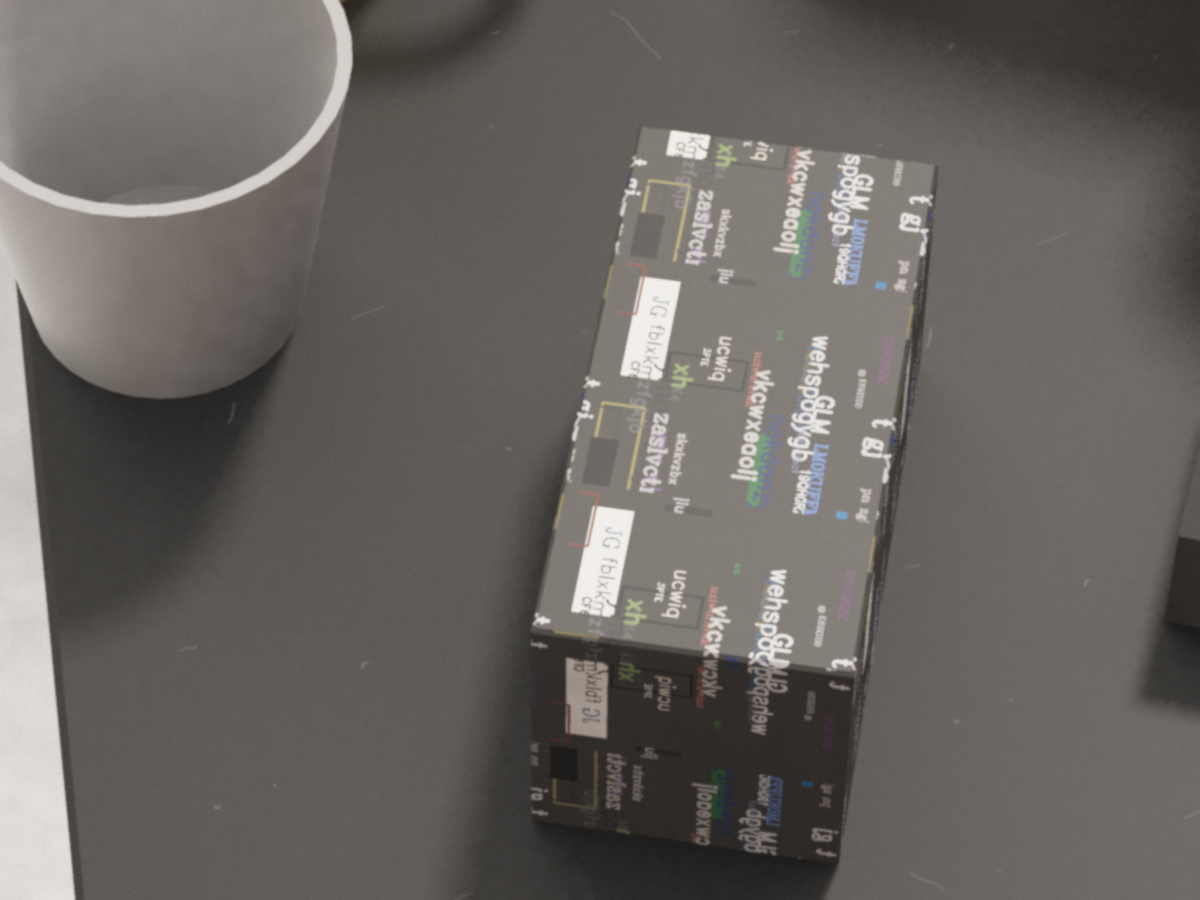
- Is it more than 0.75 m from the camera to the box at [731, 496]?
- yes
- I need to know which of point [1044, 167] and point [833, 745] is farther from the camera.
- point [1044, 167]
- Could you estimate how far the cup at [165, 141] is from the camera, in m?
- 1.099 m
